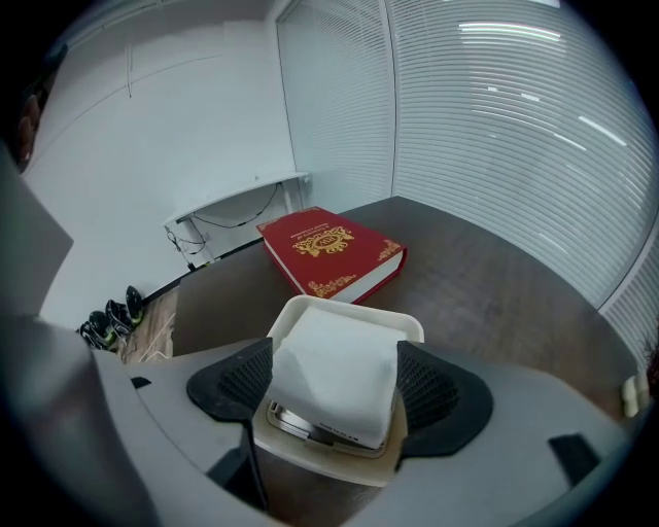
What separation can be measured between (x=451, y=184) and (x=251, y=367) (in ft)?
2.443

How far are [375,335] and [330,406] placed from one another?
0.064 m

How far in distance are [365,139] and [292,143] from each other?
2.863 ft

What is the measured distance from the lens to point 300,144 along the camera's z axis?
3.674 ft

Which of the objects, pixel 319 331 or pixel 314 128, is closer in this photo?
pixel 319 331

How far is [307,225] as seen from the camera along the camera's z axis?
312mm

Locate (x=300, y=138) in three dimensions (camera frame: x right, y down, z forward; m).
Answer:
(-0.256, -1.066, 1.074)

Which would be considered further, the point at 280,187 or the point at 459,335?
the point at 280,187

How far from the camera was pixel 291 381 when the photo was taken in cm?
9.5

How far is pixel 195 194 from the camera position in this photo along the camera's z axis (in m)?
1.039

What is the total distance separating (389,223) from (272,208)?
4.490 ft

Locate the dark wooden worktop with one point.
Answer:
(495, 300)

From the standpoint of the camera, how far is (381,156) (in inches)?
26.02

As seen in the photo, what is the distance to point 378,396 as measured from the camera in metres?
0.083

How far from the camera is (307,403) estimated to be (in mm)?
87

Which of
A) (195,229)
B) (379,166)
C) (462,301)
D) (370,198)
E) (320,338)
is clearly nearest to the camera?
(320,338)

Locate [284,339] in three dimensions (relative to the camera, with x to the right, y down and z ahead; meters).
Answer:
(-0.039, 0.063, 0.123)

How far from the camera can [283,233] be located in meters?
0.298
